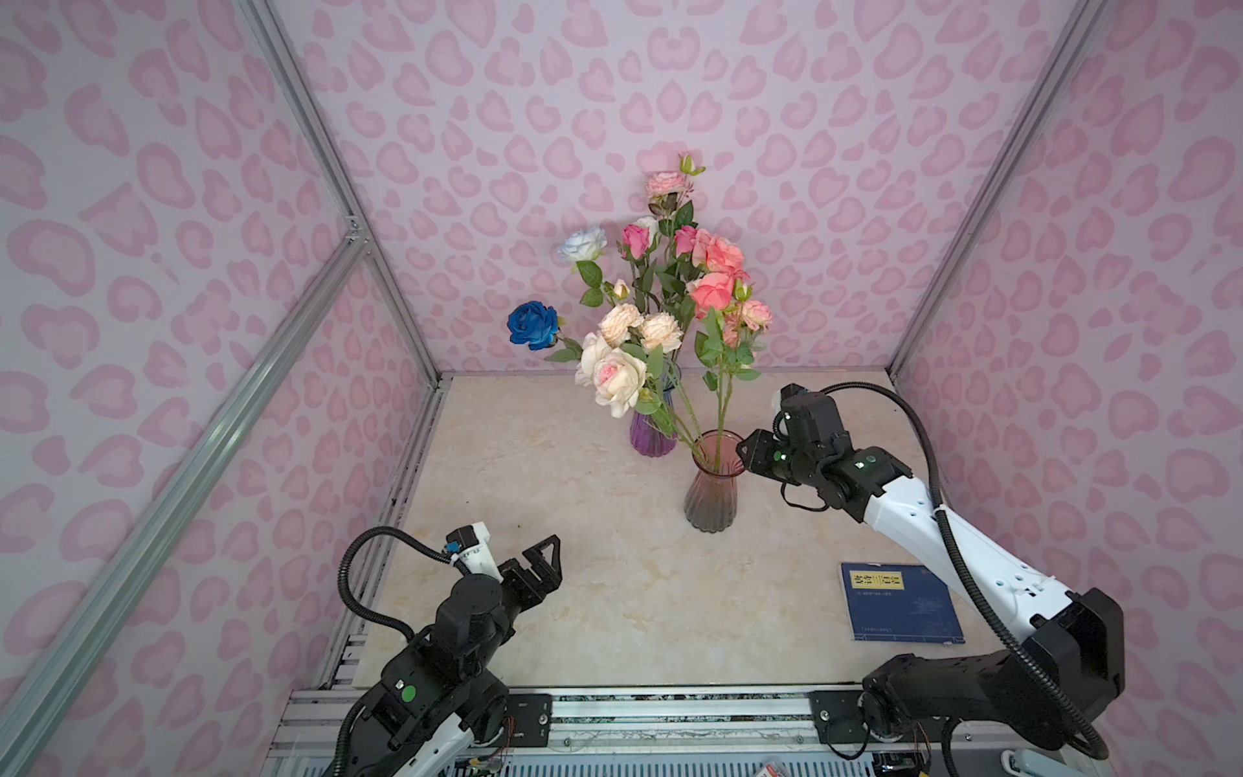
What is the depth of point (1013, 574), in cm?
44.8
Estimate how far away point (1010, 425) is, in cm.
90.9
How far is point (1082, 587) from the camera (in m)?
0.760
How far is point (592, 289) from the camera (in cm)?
83.2
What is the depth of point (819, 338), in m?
1.201
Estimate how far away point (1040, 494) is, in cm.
84.0
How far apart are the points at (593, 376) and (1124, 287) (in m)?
0.762
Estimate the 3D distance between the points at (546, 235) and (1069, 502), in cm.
103.9
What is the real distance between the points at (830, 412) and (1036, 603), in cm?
26.9
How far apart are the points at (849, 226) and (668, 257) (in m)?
0.395
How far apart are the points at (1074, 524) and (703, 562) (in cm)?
59.9
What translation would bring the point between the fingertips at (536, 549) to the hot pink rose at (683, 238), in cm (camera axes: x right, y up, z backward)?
23.7, 51.1, -7.1
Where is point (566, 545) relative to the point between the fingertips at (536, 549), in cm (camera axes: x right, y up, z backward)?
1.8, -4.6, -19.1
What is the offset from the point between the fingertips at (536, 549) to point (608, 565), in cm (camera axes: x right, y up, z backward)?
10.2, -7.5, -15.7
